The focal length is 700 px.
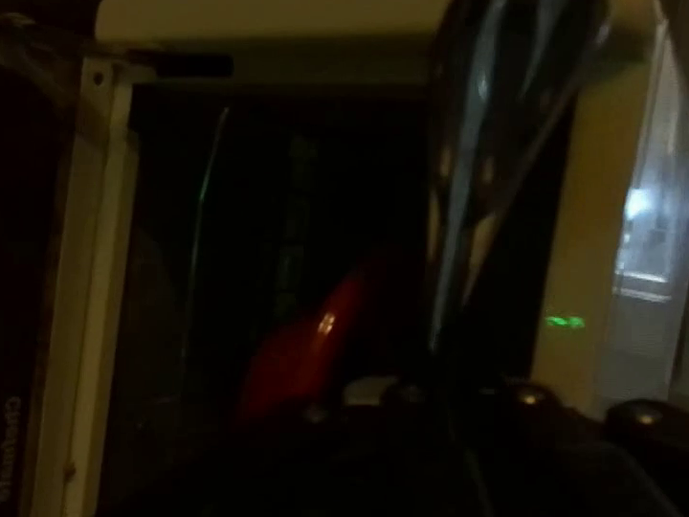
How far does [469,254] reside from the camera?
142 millimetres

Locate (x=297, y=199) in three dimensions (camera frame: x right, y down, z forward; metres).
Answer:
(-0.023, -0.028, 0.331)

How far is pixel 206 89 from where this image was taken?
9.32 inches

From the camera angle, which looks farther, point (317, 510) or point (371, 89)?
point (371, 89)

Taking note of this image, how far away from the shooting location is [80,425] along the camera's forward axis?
0.249m

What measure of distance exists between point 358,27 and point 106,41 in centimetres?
9.6

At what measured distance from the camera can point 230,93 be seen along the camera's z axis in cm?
23.7

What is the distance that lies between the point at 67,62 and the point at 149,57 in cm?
2.7

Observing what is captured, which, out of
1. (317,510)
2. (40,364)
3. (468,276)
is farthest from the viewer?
(40,364)

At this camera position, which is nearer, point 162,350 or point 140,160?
point 140,160

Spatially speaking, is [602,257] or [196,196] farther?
[196,196]

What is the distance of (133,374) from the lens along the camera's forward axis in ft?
0.908

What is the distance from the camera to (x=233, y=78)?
226mm

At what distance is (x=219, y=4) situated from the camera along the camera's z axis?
216mm

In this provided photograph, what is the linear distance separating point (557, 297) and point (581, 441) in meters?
0.072

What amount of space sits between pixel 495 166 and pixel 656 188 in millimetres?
91

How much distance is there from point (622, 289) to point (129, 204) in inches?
6.54

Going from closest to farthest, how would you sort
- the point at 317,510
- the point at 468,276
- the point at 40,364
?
1. the point at 317,510
2. the point at 468,276
3. the point at 40,364

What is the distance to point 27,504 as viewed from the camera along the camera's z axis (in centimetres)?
24.1

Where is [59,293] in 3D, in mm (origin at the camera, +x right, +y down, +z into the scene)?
(-99, 12, 239)

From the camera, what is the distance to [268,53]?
215mm

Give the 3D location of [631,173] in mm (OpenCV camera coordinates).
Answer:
(66, -20, 169)
